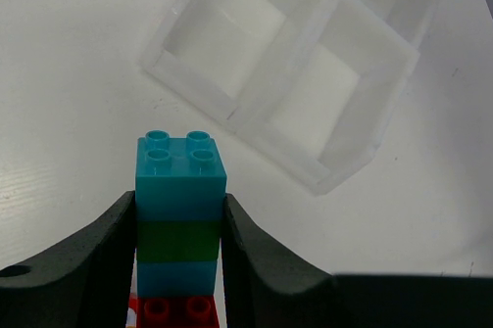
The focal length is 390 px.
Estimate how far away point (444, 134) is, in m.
0.517
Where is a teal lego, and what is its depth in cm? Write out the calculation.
Pixel: (181, 175)
Endpoints: (136, 175), (225, 175)
Span in pixels = 225 - 136 = 89 px
Actual span: about 3.0 cm
Depth = focal length * actual span / span in pixels = 390 * 3.0 / 89 = 13.1 cm
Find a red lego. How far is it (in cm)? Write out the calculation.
Pixel: (172, 318)
Endpoints: (138, 320), (217, 318)
Span in pixels = sqrt((217 - 138)^2 + (320 - 318)^2) = 79 px
Actual span: about 3.0 cm
Depth = focal length * actual span / span in pixels = 390 * 3.0 / 79 = 14.8 cm
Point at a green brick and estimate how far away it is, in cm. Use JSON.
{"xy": [164, 242], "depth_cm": 14.2}
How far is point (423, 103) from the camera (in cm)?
51.4
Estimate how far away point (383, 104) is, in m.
0.393
